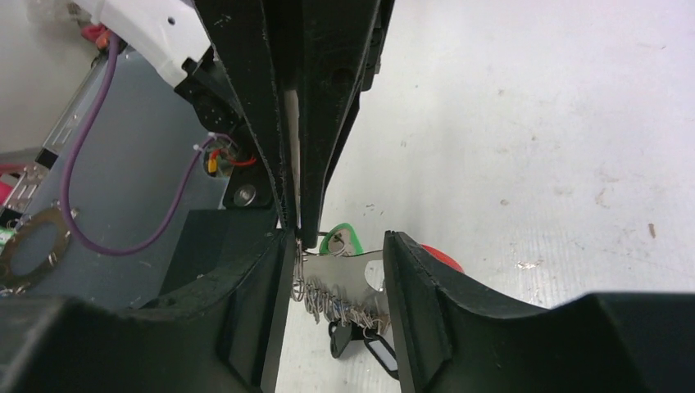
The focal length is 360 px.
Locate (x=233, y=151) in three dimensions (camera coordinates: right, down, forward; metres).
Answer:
(-0.142, -0.057, 0.456)

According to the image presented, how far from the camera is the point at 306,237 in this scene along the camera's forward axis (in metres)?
0.157

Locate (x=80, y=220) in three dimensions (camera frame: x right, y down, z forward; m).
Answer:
(-0.402, 0.038, 0.535)

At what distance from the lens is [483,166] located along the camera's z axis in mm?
355

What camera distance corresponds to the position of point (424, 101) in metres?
0.422

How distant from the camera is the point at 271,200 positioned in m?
0.423

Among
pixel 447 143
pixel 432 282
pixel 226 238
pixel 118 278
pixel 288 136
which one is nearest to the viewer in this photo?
pixel 432 282

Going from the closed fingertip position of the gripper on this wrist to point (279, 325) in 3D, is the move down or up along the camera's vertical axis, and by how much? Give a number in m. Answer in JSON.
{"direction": "down", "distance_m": 0.030}

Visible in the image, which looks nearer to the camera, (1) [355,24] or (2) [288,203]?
(1) [355,24]

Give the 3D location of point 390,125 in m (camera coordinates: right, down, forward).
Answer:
(0.054, -0.083, 0.422)

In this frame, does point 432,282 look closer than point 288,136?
Yes

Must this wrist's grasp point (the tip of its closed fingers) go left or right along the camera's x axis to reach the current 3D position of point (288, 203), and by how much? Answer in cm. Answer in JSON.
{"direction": "left", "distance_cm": 2.0}

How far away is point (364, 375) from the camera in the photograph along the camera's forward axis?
299 mm

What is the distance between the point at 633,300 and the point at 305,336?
1.078ft

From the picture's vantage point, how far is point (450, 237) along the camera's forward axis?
331 millimetres

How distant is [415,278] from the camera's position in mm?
108

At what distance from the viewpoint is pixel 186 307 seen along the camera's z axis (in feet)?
0.236

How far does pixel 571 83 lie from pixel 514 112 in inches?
2.54

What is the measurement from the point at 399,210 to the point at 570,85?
22.1 cm

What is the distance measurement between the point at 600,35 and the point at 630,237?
0.781ft

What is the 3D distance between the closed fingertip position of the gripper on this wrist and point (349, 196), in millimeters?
244

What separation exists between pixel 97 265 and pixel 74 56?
100.42 inches

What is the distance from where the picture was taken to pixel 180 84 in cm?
34.9

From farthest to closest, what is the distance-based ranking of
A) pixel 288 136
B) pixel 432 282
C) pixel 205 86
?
pixel 205 86 > pixel 288 136 > pixel 432 282

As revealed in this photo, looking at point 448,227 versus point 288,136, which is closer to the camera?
point 288,136

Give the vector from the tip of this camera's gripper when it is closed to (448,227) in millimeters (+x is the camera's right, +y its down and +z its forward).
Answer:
(101, 11, 188)

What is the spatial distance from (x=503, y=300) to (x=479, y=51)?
42.6 cm
